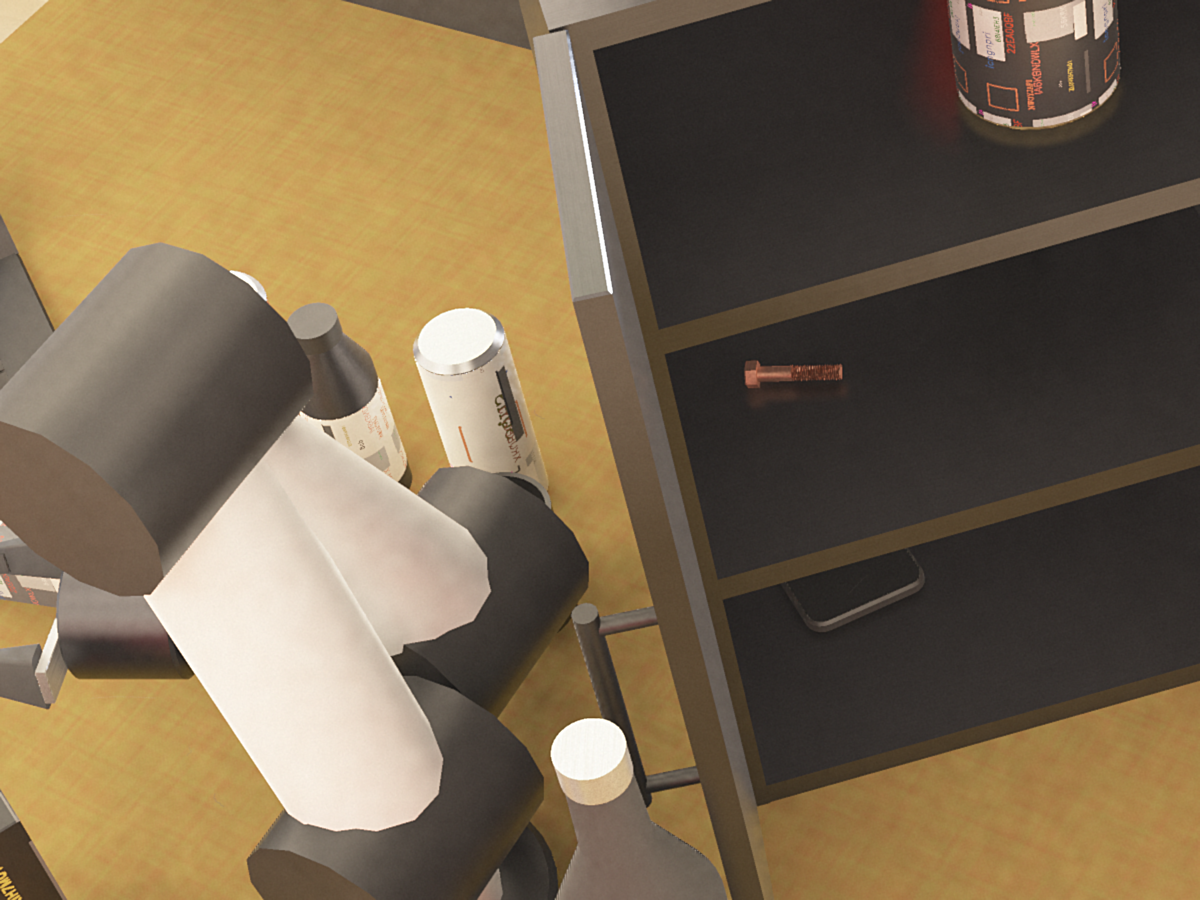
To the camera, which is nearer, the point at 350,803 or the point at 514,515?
the point at 350,803

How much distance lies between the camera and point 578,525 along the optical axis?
1516 millimetres

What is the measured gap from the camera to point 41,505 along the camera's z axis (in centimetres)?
107.4

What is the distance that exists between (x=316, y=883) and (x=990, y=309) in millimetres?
447

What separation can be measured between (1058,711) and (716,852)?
195 mm

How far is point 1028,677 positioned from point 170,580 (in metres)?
0.489

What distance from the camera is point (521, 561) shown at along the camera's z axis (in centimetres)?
130.6

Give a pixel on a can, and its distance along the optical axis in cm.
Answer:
(477,394), 144.8 cm

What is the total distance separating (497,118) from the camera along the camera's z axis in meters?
1.799

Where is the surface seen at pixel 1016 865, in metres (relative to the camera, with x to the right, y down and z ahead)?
(0.211, 0.211, 1.298)

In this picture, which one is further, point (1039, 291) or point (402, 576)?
point (1039, 291)

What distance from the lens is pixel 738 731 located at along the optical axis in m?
1.299

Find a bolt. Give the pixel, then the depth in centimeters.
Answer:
[788, 373], 129.9 centimeters

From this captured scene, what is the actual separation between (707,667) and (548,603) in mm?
284

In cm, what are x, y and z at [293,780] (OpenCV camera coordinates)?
(-14.2, 15.4, 119.0)

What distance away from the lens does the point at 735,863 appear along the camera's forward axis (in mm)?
1121

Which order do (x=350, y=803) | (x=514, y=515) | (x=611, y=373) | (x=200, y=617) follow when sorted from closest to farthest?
1. (x=611, y=373)
2. (x=200, y=617)
3. (x=350, y=803)
4. (x=514, y=515)

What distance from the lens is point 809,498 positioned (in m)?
1.250

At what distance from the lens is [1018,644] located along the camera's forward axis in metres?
1.376
